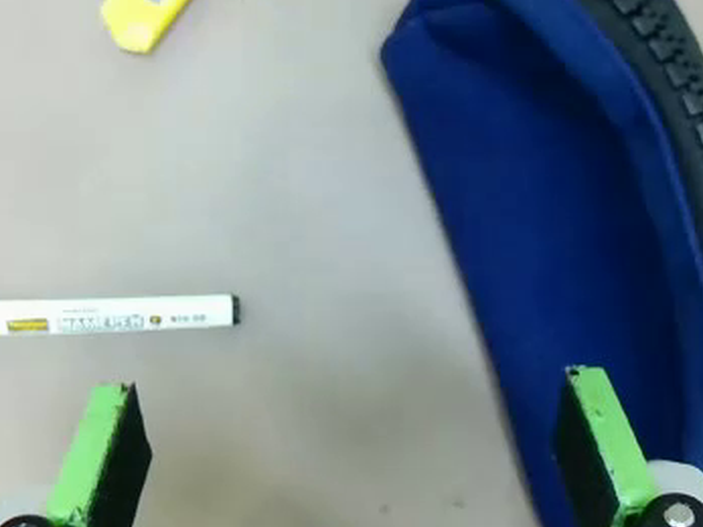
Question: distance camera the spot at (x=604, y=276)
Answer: Roughly 20.8 centimeters.

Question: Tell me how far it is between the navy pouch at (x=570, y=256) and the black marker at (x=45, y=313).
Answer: They're about 16.5 centimeters apart.

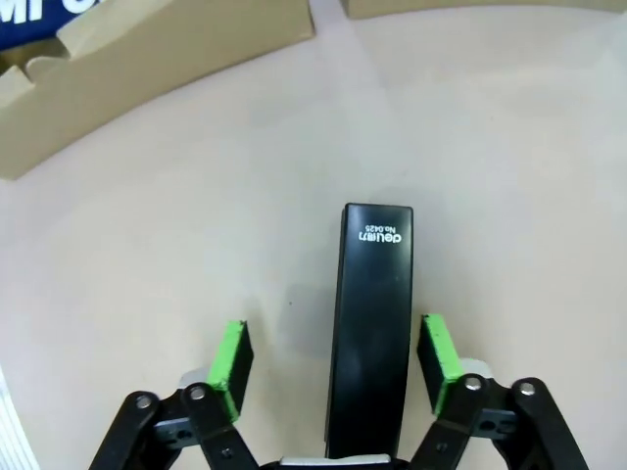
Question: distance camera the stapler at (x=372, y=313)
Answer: Roughly 12.8 centimeters.

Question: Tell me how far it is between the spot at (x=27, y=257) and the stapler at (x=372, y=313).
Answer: They're about 23.2 centimeters apart.

